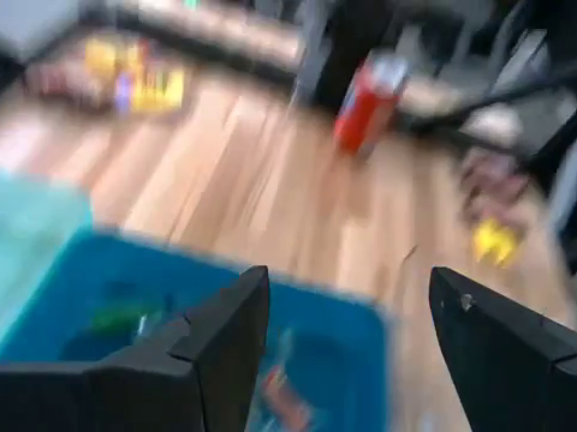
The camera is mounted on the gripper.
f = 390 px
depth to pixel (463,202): 0.54 metres
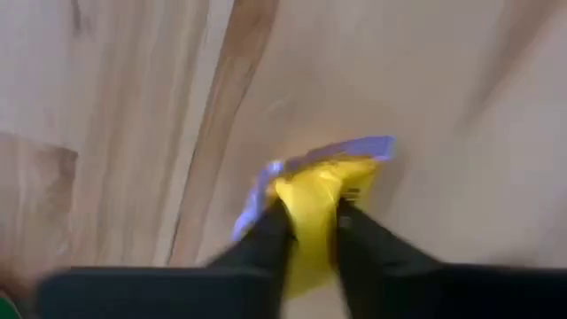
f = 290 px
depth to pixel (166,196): 0.12 metres
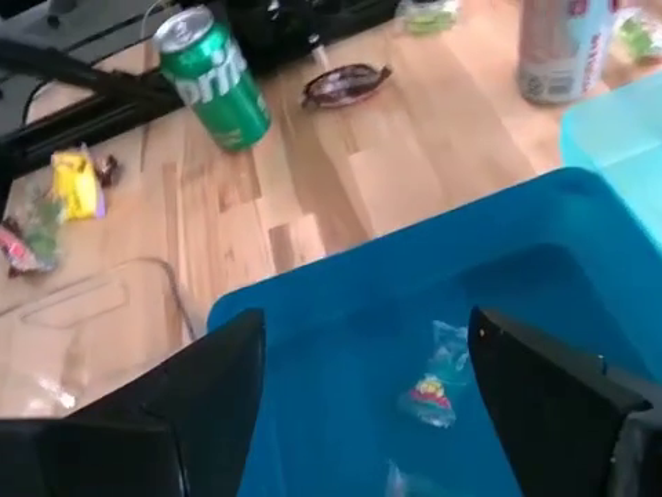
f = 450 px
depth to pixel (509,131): 0.38 metres
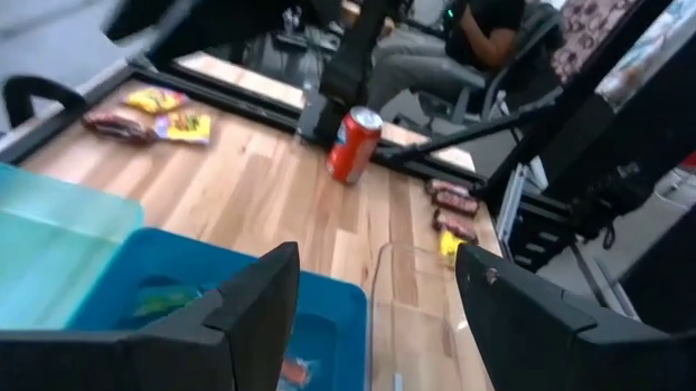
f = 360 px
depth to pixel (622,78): 2.36 metres
